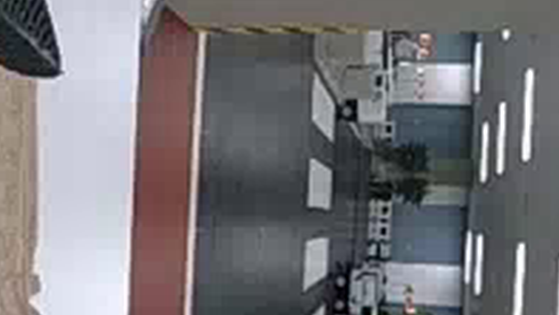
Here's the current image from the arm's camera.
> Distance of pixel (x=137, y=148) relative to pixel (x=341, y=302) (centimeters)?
736cm.
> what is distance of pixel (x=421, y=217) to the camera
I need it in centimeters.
1162cm.
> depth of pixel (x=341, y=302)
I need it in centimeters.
943cm.
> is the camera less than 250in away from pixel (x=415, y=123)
No.
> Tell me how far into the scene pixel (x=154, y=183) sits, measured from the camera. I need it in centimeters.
280cm.
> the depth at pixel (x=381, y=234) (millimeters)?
11780mm.
